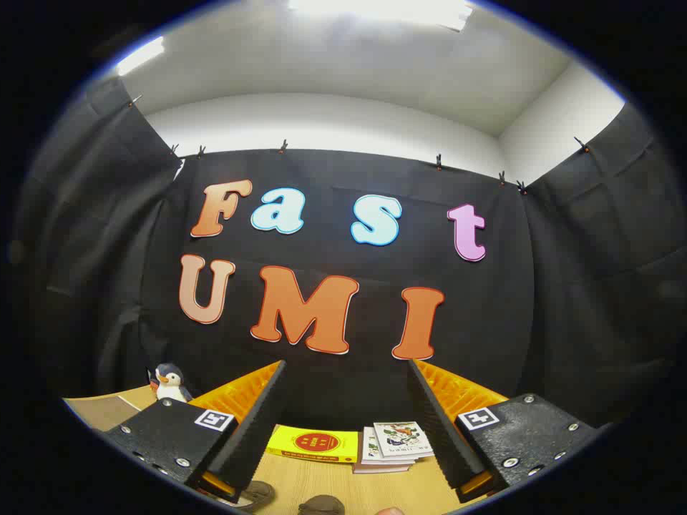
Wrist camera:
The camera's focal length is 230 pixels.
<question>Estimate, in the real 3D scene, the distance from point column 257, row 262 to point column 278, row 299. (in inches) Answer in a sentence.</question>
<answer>The vector from point column 257, row 262 to point column 278, row 299 has a length of 7.8 inches.</answer>
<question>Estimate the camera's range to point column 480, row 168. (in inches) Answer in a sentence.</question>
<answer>Point column 480, row 168 is at a depth of 59.7 inches.</answer>
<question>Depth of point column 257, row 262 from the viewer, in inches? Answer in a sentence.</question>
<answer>Seen from the camera, point column 257, row 262 lies at a depth of 36.3 inches.</answer>
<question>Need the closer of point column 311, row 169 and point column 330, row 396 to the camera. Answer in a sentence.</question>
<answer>Of point column 311, row 169 and point column 330, row 396, nearest the camera position is point column 330, row 396.</answer>
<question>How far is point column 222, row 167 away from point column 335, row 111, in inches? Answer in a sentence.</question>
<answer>Point column 222, row 167 and point column 335, row 111 are 44.9 inches apart.</answer>
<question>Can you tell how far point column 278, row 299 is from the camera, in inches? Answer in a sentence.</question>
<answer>The image puts point column 278, row 299 at a depth of 33.7 inches.</answer>
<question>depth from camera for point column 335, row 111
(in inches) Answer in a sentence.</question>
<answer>Along the camera's viewing axis, point column 335, row 111 is 64.9 inches out.</answer>
